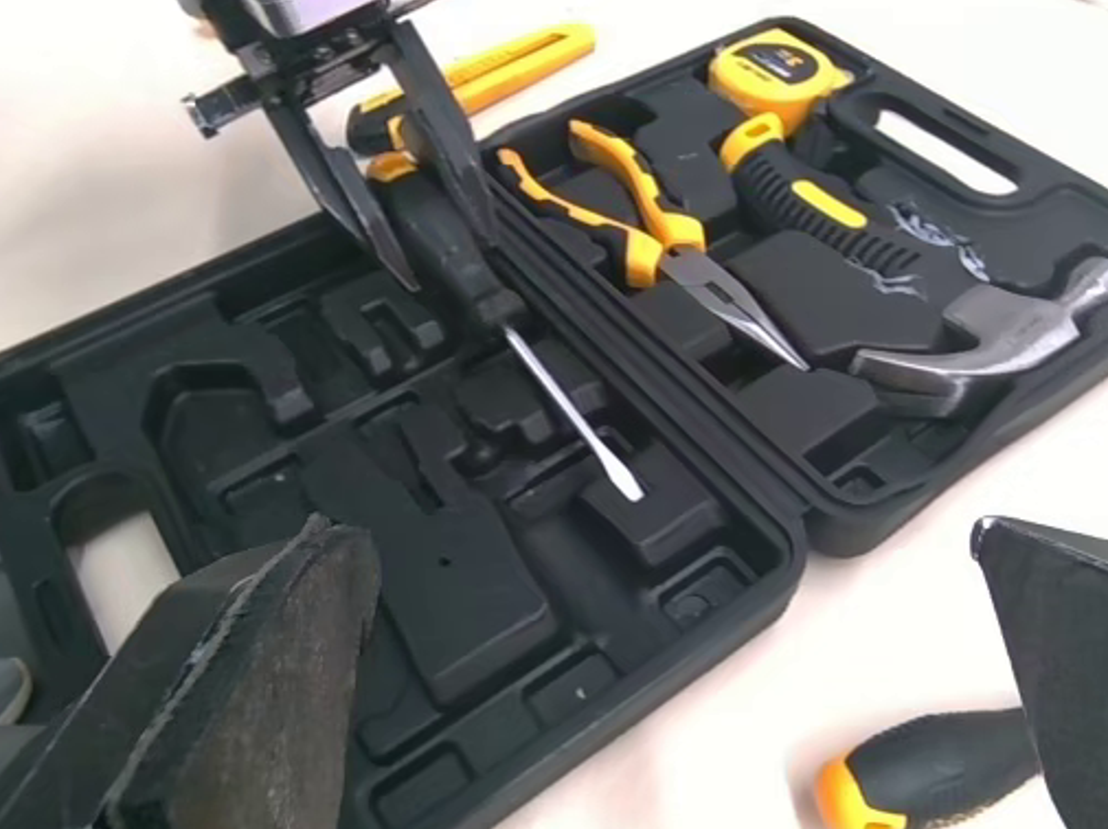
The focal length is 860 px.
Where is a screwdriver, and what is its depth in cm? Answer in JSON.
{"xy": [931, 770], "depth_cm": 20.6}
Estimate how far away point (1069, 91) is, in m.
0.411
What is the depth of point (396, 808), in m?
0.220
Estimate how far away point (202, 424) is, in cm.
29.5
